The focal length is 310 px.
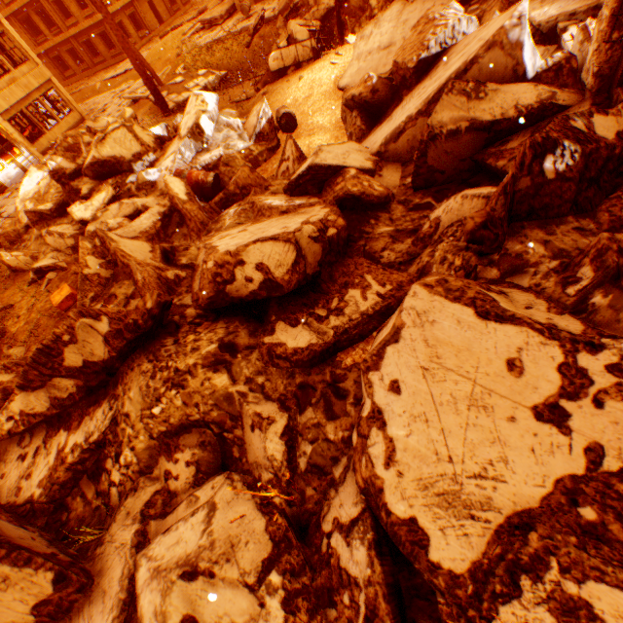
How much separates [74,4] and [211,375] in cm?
4360

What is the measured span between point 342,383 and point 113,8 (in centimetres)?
4370

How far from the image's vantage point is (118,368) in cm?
337

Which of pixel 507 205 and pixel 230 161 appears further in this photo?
pixel 230 161

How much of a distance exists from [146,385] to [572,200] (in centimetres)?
433

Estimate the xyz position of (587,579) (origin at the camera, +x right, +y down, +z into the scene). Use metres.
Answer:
(1.37, 1.34, 1.55)

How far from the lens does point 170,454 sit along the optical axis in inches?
121

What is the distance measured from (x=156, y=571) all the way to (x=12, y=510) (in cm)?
219

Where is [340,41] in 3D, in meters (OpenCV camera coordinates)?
(1.10, -10.38, 11.97)

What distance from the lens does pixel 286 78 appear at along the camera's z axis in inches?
451

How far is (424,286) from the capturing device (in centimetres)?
235

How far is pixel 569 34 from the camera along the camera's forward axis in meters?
4.77

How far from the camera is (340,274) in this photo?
3.63 m

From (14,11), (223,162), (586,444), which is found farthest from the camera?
(14,11)

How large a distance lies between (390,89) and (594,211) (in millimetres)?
5090

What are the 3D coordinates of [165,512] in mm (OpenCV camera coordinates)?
(-1338, 1848, 2863)

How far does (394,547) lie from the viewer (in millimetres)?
2223

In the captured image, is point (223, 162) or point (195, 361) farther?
point (223, 162)

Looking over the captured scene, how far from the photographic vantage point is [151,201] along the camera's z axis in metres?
6.68

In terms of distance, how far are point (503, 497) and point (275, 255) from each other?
8.56ft

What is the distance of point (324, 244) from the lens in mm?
3480

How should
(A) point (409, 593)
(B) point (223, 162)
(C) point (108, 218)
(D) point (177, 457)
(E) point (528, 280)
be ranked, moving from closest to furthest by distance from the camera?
(A) point (409, 593) → (E) point (528, 280) → (D) point (177, 457) → (C) point (108, 218) → (B) point (223, 162)

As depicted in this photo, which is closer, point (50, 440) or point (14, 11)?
point (50, 440)
